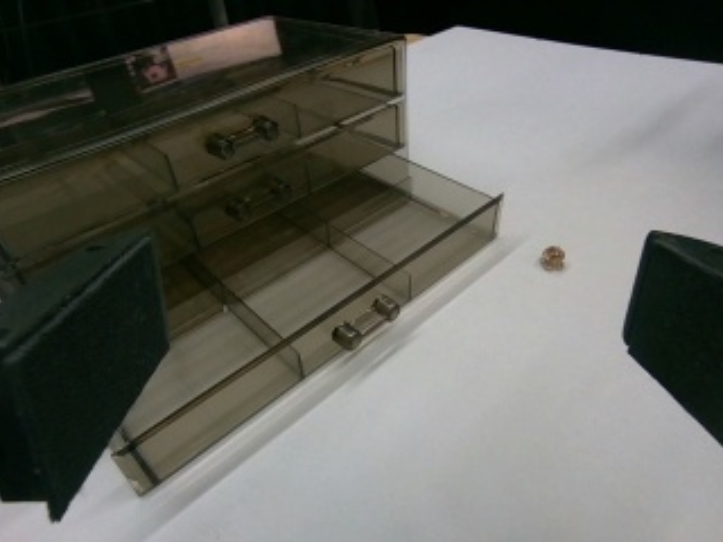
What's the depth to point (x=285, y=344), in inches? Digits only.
8.0
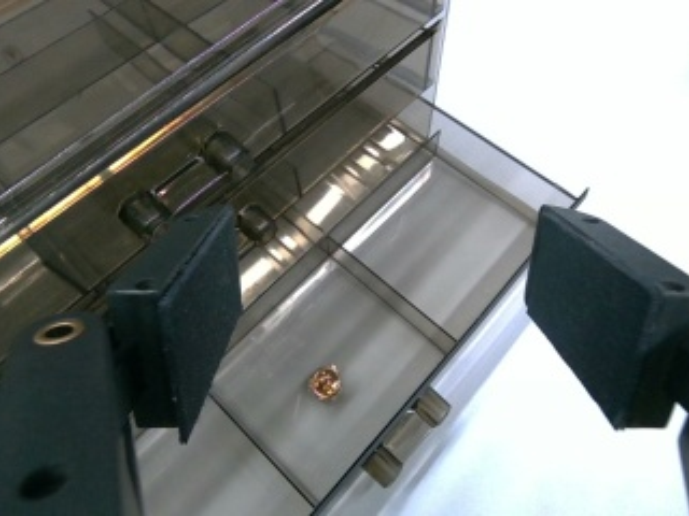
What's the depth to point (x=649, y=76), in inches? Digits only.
9.8
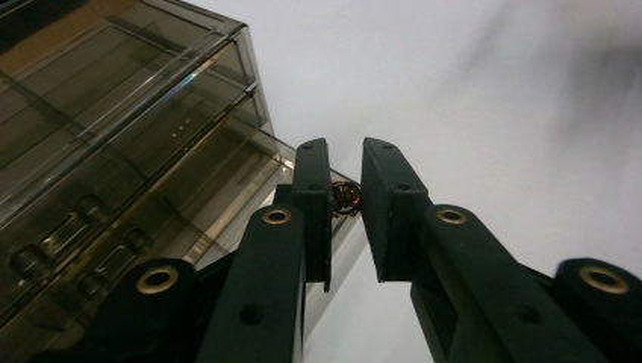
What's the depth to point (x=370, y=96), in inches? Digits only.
10.8
